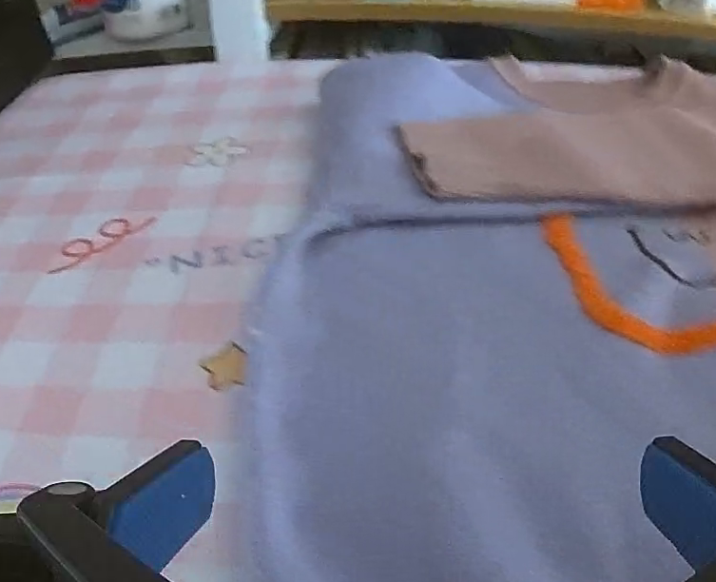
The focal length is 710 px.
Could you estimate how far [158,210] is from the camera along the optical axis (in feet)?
1.23

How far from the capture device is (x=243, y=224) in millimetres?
360

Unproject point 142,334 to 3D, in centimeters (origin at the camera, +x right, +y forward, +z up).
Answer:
(-9.4, 29.8, -1.9)

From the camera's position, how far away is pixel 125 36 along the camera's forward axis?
0.60 metres

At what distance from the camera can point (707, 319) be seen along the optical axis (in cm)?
27.2

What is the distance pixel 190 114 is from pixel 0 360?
24.2cm

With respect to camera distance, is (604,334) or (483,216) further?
(483,216)

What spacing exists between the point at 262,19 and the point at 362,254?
1.014ft

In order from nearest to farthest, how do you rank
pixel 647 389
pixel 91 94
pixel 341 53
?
pixel 647 389 < pixel 91 94 < pixel 341 53

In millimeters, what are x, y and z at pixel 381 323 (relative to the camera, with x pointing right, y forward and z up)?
(9, 285, -13)

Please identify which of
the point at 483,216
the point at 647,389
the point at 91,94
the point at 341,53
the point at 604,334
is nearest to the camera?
the point at 647,389

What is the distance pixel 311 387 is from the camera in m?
0.26

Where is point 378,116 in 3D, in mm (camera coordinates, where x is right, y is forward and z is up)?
(11, 387, 97)

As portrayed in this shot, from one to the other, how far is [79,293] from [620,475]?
9.85 inches

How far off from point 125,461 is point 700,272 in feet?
0.85

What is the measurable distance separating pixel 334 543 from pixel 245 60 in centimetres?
44.1

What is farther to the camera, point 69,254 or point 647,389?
point 69,254

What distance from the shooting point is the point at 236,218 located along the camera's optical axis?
365mm

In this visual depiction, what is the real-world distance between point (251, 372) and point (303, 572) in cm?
8.8

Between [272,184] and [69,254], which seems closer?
[69,254]

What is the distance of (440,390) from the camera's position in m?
0.25

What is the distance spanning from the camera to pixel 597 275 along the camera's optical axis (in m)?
0.30

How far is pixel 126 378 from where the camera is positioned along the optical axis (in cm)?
27.7
